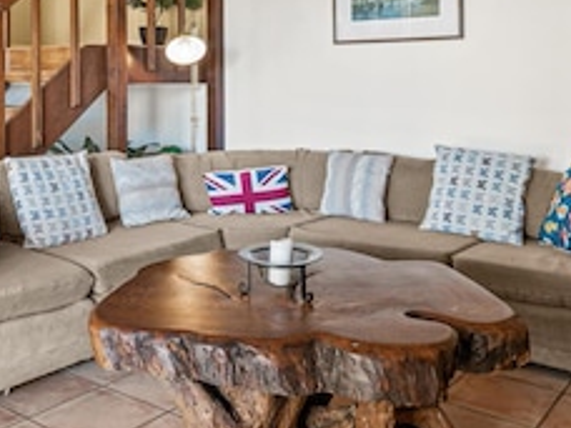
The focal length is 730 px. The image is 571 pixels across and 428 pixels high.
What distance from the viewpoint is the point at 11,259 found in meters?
3.00

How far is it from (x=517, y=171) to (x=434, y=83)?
0.80m

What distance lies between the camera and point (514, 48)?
12.6ft

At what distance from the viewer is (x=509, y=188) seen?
3.54m

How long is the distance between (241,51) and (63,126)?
4.54 feet

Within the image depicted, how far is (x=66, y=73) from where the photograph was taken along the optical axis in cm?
410

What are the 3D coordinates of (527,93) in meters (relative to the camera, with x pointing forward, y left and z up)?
(3.83, -1.23, 0.64)

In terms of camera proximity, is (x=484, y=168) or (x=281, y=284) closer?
(x=281, y=284)

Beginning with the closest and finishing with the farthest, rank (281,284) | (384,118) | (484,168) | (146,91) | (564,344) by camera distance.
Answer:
1. (281,284)
2. (564,344)
3. (484,168)
4. (384,118)
5. (146,91)

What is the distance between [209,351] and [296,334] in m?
0.23

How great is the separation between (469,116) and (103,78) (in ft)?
6.98

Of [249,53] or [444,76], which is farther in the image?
[249,53]

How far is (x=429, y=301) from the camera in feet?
7.42

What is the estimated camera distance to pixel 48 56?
430 cm

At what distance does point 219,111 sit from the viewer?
197 inches

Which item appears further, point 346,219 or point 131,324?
point 346,219

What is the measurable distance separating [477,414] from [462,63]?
1.97 meters

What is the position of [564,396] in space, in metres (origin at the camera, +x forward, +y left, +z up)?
(2.96, -1.02, -0.65)

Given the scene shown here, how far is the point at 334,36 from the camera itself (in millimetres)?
4452

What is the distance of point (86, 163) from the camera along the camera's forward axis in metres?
3.66

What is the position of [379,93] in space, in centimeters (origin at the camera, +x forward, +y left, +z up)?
(433, -55, 73)

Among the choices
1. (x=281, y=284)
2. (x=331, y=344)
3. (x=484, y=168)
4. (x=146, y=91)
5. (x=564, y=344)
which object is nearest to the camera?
(x=331, y=344)

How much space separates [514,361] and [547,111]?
2032mm
